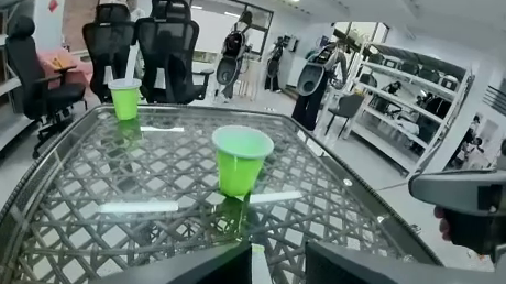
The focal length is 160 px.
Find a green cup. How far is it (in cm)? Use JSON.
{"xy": [244, 148], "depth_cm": 21.0}
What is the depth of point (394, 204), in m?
1.598
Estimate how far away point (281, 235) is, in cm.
20.4
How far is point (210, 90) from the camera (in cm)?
324.9
